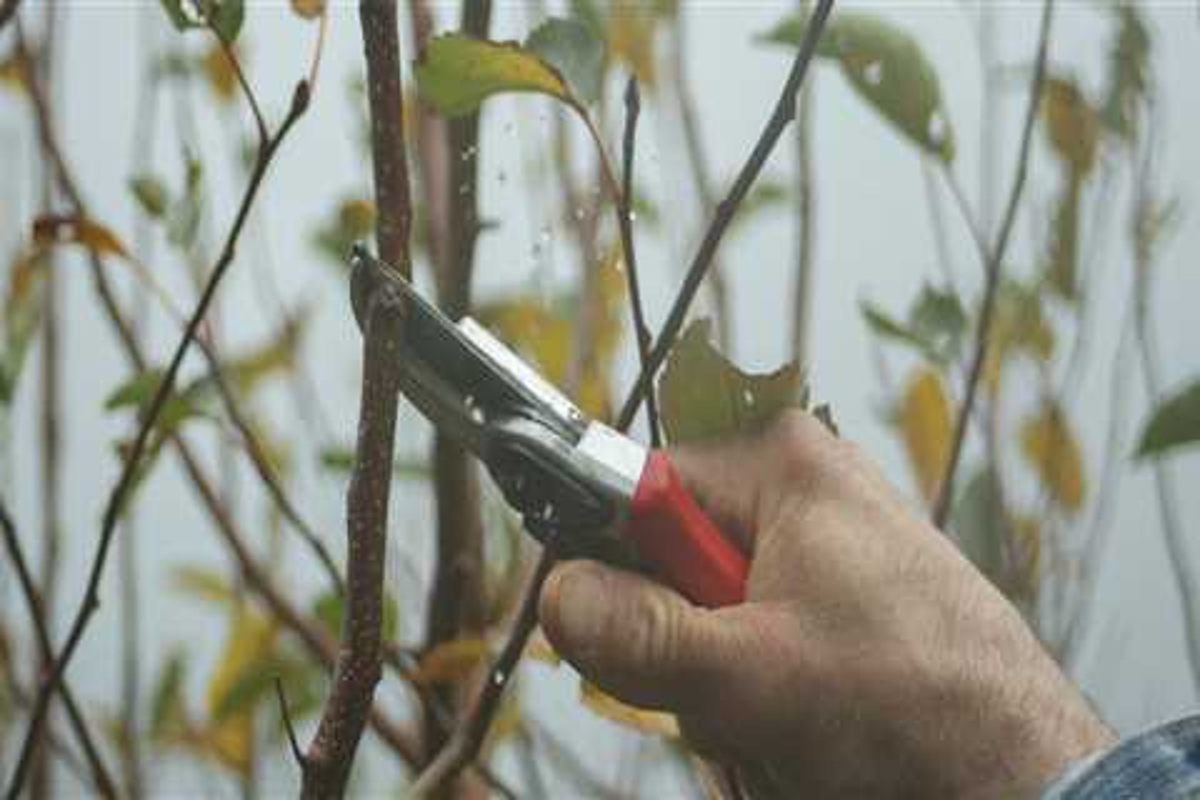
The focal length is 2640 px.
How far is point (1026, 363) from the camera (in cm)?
130.7
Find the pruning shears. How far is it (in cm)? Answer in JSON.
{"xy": [556, 453], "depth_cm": 71.8}
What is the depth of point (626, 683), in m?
0.72
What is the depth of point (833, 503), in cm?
75.6
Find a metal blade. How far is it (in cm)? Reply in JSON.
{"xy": [466, 371], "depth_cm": 71.7}
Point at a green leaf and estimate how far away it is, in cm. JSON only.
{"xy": [883, 73], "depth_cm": 88.4}
